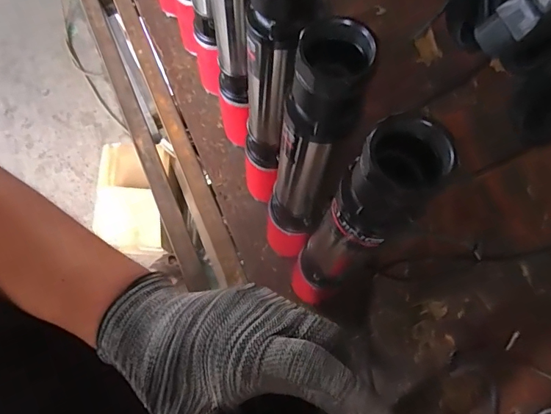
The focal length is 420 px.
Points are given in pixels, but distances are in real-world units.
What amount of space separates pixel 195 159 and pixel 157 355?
0.542 metres

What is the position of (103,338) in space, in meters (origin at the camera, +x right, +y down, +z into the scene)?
(-0.106, 0.081, 0.248)

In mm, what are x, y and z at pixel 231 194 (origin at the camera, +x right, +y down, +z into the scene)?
(-76, -21, 715)

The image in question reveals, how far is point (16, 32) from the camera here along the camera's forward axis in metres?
1.698

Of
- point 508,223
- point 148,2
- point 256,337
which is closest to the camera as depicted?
point 256,337

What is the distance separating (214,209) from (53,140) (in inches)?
45.54

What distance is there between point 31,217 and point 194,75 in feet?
1.907

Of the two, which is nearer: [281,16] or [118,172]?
[281,16]

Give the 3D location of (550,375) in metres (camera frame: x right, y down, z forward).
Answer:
(0.404, 0.249, 0.636)

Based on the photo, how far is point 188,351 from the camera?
0.696 ft

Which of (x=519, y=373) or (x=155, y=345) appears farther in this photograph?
(x=519, y=373)

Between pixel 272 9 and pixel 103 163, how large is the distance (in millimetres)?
1181

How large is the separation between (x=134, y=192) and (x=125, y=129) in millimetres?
404

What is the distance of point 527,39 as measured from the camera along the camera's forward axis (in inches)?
16.12

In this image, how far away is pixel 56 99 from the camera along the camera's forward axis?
1.609 m

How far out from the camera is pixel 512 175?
2.441 feet

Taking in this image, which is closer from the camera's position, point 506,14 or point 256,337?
point 256,337

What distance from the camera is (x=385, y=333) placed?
664mm

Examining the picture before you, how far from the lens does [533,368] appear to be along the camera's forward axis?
0.643 metres

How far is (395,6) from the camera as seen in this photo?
2.869ft

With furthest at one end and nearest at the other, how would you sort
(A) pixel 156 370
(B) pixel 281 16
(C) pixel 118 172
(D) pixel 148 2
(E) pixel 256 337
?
(C) pixel 118 172 > (D) pixel 148 2 > (B) pixel 281 16 > (A) pixel 156 370 > (E) pixel 256 337

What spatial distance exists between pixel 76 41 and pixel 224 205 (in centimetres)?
142.0

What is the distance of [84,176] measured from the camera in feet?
4.999
